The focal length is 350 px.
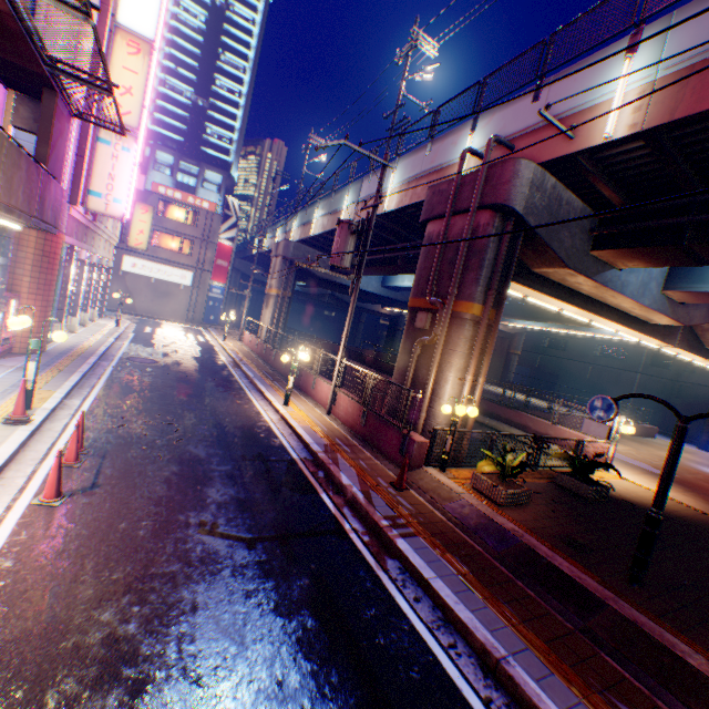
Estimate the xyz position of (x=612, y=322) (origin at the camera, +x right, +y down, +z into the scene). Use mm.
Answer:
(11670, -1431, 16062)

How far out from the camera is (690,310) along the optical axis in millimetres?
16109

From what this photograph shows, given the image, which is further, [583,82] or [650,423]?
[650,423]

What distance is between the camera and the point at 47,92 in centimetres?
806

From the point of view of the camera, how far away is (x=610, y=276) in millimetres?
12766

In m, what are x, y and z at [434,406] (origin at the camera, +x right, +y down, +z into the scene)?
(2.55, 1.64, 11.26)

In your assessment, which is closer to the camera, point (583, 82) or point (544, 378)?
point (583, 82)

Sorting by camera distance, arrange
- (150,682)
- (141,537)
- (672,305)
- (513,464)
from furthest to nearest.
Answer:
(672,305)
(513,464)
(141,537)
(150,682)

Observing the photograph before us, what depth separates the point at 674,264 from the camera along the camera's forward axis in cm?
1133

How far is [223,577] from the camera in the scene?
497 cm

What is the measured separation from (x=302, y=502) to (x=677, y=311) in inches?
707

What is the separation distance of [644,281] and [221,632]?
17.2m

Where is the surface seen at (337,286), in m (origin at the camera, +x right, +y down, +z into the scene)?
(-1.61, -6.38, 33.22)

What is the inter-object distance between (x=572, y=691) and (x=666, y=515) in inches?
373

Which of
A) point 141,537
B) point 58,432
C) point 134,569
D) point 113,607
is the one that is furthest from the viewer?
point 58,432

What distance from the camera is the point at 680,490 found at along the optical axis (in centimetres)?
1416

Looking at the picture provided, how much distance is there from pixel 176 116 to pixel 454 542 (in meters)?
72.0

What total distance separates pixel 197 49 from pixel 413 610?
256 feet

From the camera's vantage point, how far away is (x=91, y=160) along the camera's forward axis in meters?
14.6

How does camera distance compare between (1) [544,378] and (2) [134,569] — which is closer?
(2) [134,569]

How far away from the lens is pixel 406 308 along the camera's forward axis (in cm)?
3725

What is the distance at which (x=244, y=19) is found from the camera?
58812mm

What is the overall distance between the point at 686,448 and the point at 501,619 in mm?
32785
